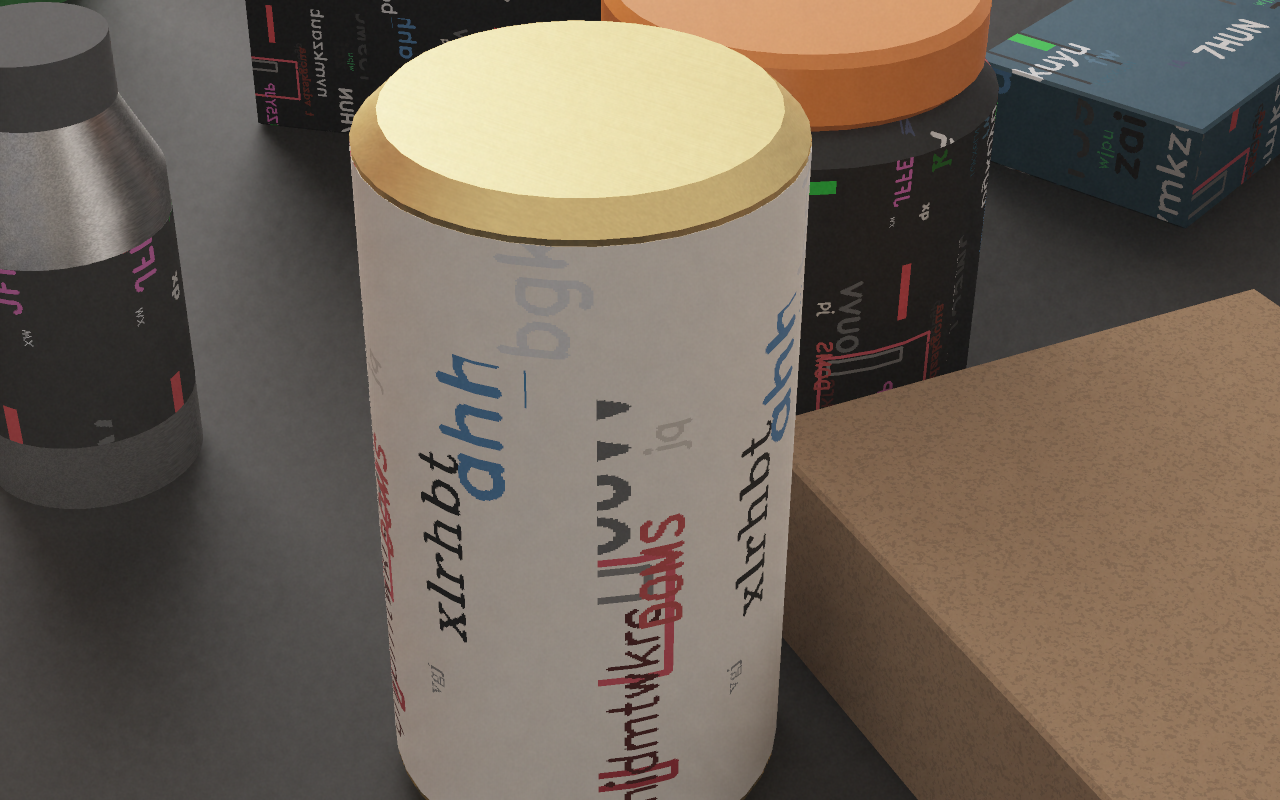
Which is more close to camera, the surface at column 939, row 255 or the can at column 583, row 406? can at column 583, row 406
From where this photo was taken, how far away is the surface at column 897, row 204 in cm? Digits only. 37.0
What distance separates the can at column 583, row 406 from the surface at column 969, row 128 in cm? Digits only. 13.1
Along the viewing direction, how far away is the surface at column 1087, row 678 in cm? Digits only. 30.8
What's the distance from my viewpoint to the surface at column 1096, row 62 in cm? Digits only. 52.6
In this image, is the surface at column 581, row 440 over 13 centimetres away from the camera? yes
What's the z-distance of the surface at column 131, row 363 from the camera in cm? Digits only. 39.5
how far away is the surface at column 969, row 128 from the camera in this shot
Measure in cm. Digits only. 37.5
